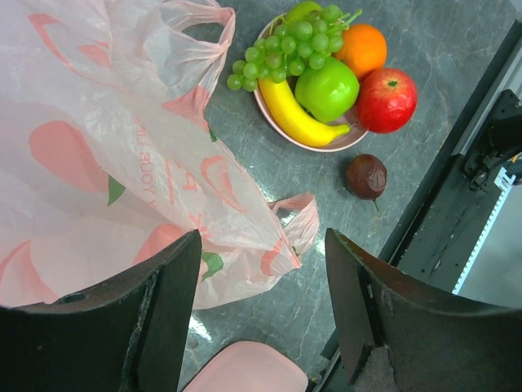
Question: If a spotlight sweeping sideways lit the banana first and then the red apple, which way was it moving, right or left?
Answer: right

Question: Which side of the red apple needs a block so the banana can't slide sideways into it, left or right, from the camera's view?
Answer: left

